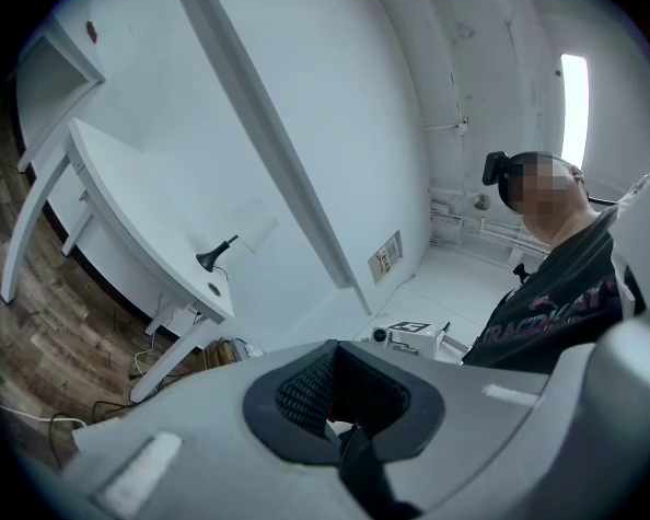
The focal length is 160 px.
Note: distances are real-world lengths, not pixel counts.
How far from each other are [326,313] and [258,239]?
3.895 feet

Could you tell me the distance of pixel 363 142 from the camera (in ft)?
3.54

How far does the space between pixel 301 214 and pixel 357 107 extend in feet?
2.94

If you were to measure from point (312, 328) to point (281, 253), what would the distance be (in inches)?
34.13

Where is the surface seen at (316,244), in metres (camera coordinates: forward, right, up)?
(1.324, -0.066, 0.123)

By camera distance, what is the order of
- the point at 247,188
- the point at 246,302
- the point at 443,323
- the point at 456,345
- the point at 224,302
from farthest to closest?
1. the point at 443,323
2. the point at 456,345
3. the point at 246,302
4. the point at 247,188
5. the point at 224,302

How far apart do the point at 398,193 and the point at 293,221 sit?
1.09m

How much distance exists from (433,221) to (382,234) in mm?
1205

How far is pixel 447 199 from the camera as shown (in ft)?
5.73

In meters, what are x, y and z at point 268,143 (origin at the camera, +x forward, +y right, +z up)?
(0.875, -0.351, 0.708)

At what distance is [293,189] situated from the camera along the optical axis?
107.0 centimetres

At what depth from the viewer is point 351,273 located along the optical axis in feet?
4.91

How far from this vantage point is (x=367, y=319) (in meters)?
2.04

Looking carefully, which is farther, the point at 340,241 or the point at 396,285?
the point at 396,285

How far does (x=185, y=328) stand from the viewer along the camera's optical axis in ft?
3.05

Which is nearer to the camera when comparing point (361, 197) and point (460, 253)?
point (361, 197)

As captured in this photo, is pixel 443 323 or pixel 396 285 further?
pixel 396 285

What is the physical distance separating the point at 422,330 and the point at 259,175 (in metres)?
1.09

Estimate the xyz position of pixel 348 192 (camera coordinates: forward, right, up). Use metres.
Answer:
(1.163, 0.170, 0.501)

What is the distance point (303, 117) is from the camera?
0.80 m

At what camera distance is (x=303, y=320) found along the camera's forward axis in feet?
5.02

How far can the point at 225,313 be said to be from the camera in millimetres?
511

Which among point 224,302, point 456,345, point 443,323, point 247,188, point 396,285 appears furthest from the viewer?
point 396,285
